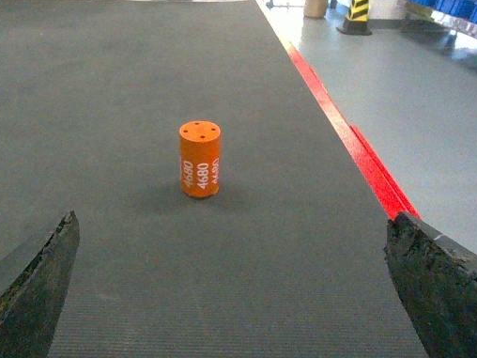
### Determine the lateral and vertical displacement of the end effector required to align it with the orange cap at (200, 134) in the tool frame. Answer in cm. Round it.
1 cm left, then 13 cm down

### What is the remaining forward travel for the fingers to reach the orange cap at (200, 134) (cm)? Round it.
28 cm

